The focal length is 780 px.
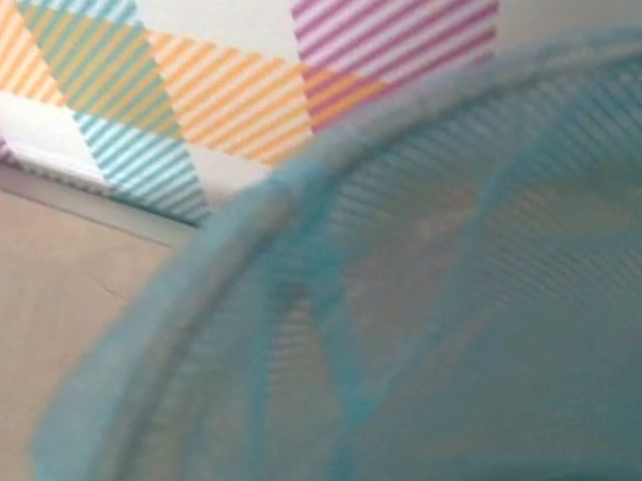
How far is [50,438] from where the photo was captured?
144mm

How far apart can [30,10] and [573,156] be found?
327 millimetres

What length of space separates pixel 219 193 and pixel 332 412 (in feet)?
1.004

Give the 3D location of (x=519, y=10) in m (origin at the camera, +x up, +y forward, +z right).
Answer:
(0.083, 0.289, 0.071)

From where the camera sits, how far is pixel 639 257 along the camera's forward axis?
0.224 meters

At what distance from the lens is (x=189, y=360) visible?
6.26 inches

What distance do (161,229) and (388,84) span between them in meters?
0.238

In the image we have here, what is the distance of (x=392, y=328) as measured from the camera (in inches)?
8.10

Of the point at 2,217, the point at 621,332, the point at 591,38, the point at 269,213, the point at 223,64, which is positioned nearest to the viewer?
the point at 269,213

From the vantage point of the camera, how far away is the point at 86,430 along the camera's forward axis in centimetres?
14.5

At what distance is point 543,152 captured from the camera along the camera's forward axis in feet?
0.631

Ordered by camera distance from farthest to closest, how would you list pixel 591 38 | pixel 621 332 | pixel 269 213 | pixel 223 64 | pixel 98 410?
pixel 223 64
pixel 621 332
pixel 591 38
pixel 269 213
pixel 98 410

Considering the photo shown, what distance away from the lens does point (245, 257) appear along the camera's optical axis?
0.166m

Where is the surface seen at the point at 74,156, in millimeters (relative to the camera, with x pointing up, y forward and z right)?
(59, 535, -173)

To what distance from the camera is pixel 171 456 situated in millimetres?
156

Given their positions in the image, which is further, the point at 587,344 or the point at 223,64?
the point at 223,64

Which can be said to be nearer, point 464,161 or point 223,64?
point 464,161

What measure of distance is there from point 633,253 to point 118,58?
0.296 m

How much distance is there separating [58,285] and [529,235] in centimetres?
37.6

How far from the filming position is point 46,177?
57.3 cm

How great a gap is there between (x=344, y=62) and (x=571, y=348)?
16.3cm

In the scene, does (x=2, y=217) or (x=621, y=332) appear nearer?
(x=621, y=332)

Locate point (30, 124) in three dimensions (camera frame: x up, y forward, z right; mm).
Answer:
(80, 524, -200)
